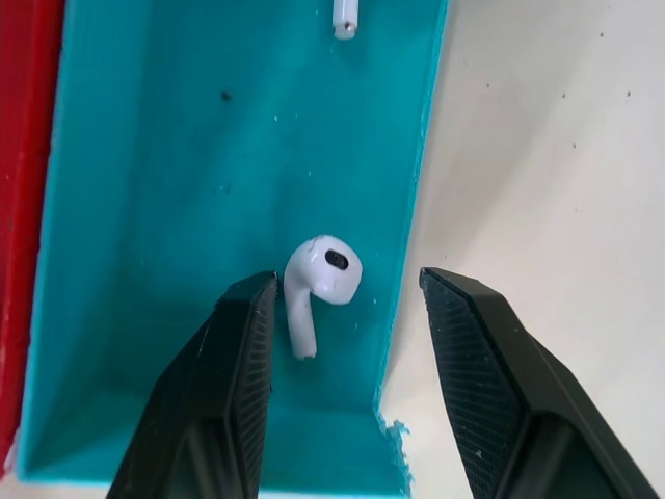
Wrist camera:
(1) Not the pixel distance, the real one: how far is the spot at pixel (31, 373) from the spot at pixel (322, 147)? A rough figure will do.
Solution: 9 cm
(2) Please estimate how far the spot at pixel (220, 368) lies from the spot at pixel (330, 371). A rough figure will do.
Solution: 7 cm
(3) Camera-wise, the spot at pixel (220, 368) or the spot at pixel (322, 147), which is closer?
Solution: the spot at pixel (220, 368)
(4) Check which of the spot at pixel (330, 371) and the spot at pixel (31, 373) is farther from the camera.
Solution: the spot at pixel (330, 371)
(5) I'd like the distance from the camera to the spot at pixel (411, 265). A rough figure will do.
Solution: 14 cm
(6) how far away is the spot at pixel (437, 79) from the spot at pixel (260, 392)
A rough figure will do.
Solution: 11 cm
